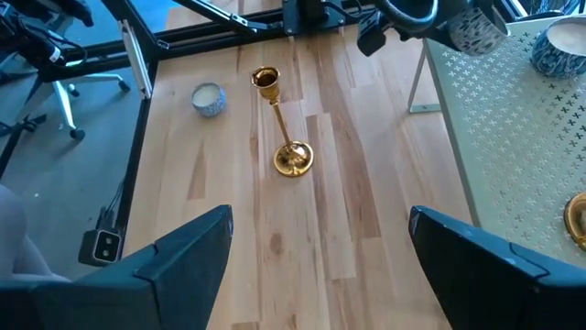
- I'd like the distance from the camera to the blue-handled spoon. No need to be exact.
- I don't see a blue-handled spoon.
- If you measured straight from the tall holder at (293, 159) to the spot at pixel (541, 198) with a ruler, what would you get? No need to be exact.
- Roughly 321 millimetres.
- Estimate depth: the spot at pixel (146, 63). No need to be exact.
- 650 millimetres or so.
